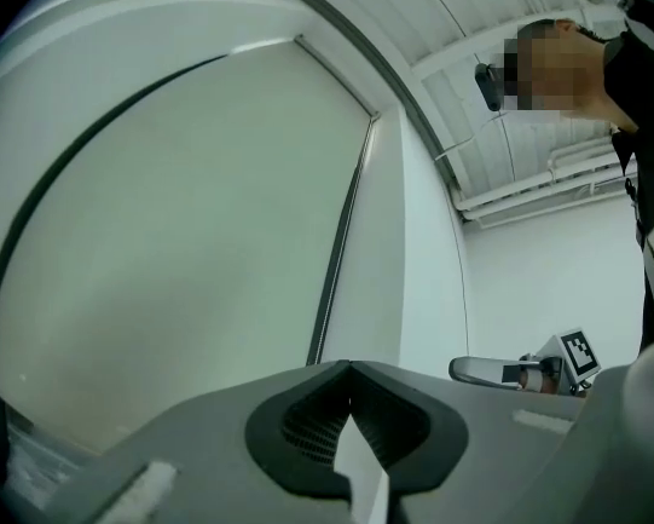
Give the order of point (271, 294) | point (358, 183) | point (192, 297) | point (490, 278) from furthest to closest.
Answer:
point (490, 278) → point (358, 183) → point (271, 294) → point (192, 297)

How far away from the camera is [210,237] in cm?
35.4

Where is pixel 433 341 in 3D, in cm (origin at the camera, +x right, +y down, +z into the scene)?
(29.6, 22.2, 43.1)

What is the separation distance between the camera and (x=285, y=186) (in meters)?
0.505

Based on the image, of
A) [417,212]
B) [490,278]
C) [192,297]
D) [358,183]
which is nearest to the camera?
[192,297]

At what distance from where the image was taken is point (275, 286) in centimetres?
43.4

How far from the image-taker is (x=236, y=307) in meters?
0.362

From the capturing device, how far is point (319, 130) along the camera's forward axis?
0.659m

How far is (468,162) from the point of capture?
133.9 centimetres

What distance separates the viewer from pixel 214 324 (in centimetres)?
32.6

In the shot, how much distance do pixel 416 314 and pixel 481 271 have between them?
1.620 metres

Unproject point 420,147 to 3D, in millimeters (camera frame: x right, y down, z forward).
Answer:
(638, -826, 1086)

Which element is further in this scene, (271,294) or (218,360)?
(271,294)

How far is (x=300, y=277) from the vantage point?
1.603ft

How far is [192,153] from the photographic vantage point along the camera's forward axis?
342mm

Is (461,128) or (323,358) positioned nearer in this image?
(323,358)

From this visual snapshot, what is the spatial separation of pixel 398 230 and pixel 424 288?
0.580 ft

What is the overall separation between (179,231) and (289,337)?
0.339 metres

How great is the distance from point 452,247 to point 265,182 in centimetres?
99.8

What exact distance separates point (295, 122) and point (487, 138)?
5.462ft

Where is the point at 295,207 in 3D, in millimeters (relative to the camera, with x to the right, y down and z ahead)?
(-91, -157, 518)

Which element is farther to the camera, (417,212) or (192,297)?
(417,212)

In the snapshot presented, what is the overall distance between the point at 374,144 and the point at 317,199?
1.893 ft
